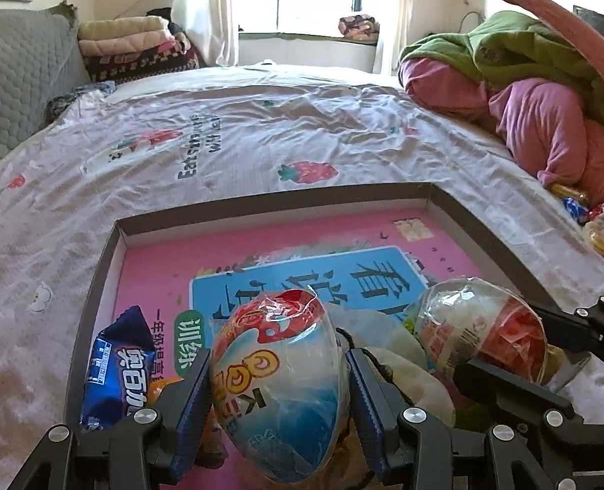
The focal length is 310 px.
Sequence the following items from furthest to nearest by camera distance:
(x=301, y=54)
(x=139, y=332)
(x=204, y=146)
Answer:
(x=301, y=54), (x=204, y=146), (x=139, y=332)

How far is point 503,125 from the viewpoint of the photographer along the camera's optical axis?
0.59 meters

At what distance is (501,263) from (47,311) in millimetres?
362

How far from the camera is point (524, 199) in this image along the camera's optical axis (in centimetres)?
36.2

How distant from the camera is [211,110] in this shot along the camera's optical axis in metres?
0.55

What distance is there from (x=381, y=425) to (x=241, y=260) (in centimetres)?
18.1

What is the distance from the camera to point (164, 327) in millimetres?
179

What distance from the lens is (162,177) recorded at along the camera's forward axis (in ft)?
1.12

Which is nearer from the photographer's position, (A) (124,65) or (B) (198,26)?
(A) (124,65)

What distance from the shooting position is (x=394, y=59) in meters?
2.41

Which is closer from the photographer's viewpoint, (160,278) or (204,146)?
(160,278)

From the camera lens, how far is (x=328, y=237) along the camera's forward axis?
0.26 meters

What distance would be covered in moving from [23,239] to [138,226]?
0.523ft

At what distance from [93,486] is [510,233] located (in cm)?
38.3

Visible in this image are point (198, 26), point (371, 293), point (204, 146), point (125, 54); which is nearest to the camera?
point (371, 293)

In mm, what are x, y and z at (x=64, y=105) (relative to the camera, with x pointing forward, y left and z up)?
(796, 852, 550)

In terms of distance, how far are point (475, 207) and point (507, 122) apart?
1.414 ft

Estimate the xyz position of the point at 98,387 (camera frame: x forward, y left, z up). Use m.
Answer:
(0.088, 0.077, -0.052)

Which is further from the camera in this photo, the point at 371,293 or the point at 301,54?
the point at 301,54

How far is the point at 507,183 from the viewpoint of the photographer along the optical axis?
391 millimetres

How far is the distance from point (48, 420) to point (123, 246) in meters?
0.15

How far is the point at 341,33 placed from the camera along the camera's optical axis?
7.588 feet

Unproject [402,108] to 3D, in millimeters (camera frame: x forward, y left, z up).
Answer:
(653, -240, 326)
